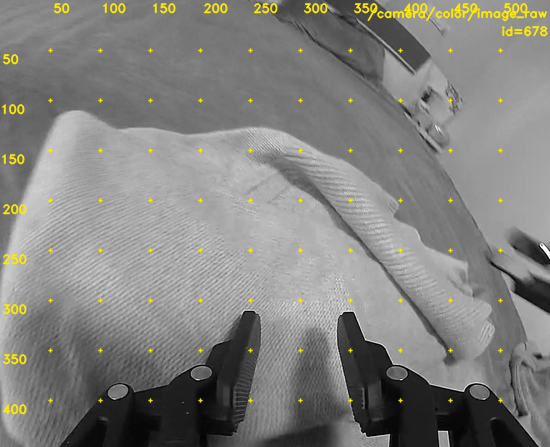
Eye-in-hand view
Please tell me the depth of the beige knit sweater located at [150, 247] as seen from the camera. Approximately 11.8 cm.
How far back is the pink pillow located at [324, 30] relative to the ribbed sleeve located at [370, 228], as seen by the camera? Approximately 92.3 cm.
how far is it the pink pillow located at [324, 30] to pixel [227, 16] Approximately 69.5 cm.
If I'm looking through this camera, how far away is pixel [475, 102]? Approximately 153.2 cm.
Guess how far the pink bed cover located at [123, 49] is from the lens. Approximately 29.0 cm.
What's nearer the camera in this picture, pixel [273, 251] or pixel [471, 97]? Pixel [273, 251].
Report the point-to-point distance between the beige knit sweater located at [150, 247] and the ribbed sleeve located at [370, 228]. Approximately 15.2 cm.
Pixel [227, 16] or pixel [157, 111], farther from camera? Pixel [227, 16].
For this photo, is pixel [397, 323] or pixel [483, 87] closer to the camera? Pixel [397, 323].
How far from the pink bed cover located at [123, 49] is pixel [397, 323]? Approximately 44.0 cm.
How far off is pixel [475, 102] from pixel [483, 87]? Approximately 14.8 cm.
